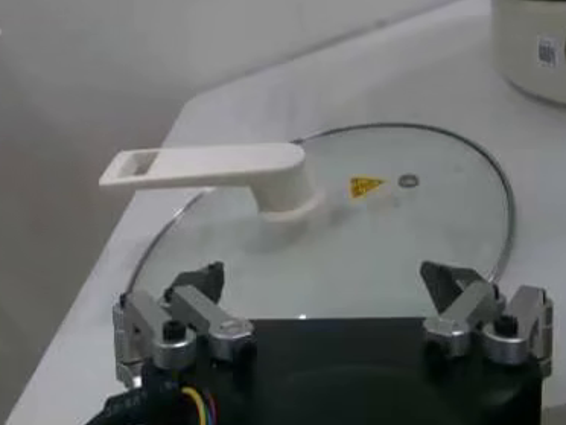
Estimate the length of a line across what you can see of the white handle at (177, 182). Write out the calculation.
Physical size ~ 14.7 cm
Edge pixels: (99, 182), (314, 182)
Size in the image = 314 - 99 = 215 px
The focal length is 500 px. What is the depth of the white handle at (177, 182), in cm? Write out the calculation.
Distance = focal length * physical size / size in the image = 500 * 14.7 / 215 = 34.2 cm
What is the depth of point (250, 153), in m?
0.350
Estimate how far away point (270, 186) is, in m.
0.339
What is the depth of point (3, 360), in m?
1.093
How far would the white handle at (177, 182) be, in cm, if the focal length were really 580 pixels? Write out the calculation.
Distance = focal length * physical size / size in the image = 580 * 14.7 / 215 = 39.7 cm
